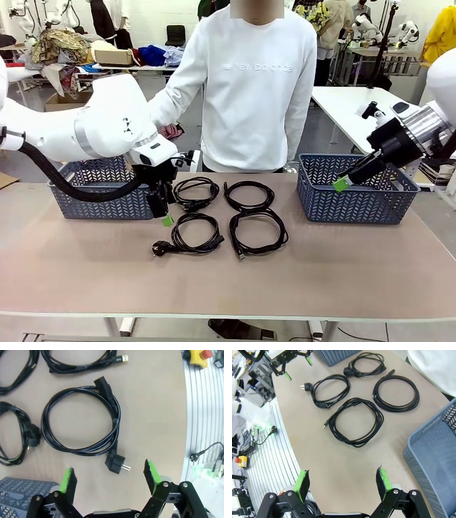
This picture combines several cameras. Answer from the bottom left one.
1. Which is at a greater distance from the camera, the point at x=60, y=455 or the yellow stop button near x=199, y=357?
the yellow stop button near x=199, y=357
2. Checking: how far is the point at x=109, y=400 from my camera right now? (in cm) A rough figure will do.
23 centimetres
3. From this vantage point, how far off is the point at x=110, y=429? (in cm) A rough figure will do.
26 centimetres
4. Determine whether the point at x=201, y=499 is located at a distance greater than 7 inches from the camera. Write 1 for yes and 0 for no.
1
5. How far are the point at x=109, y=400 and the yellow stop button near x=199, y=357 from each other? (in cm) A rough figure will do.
42 centimetres
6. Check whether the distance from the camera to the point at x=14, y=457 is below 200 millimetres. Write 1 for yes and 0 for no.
0
